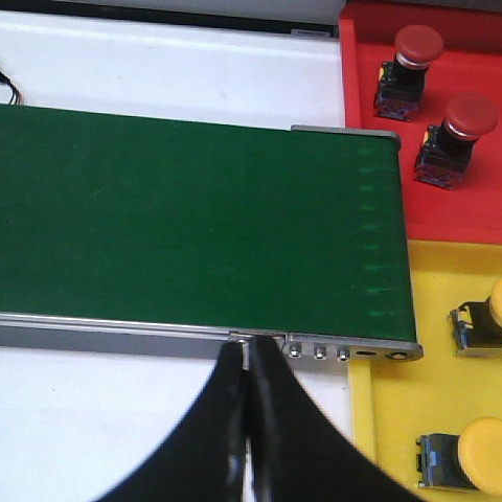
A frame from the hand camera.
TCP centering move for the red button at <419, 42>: Right 13.0 cm; up 7.2 cm
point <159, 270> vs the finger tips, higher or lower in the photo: Higher
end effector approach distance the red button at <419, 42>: 33.3 cm
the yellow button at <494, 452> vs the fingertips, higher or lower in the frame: Lower
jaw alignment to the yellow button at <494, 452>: Right 12.3 cm; down 12.4 cm
